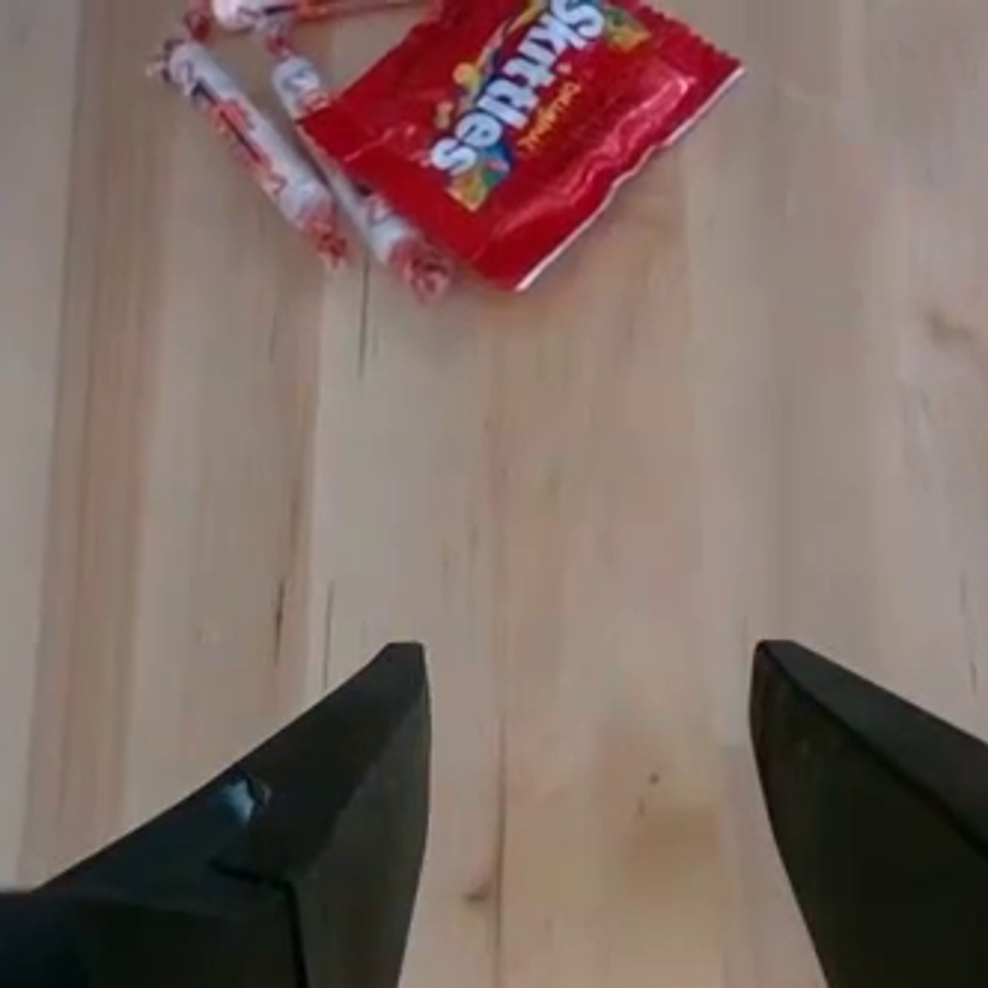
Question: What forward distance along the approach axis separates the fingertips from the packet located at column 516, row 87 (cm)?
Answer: 15.7 cm

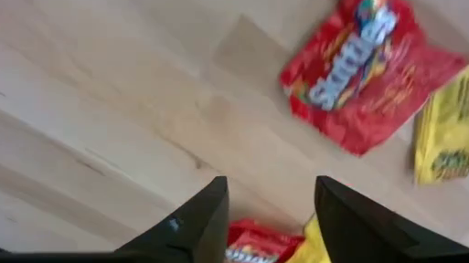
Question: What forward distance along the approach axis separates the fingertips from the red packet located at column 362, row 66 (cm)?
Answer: 5.7 cm

